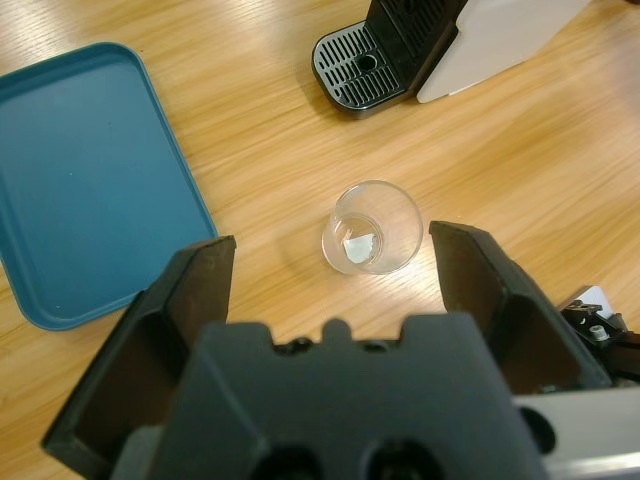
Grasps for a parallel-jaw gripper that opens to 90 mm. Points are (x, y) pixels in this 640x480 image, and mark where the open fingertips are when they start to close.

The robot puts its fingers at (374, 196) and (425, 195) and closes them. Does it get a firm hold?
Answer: No

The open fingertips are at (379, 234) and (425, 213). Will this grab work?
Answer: Yes

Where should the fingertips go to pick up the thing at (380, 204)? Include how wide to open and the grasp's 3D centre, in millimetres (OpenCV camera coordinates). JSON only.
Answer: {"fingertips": [[357, 178], [410, 266]], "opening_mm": 90, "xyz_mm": [50, -32, 259]}

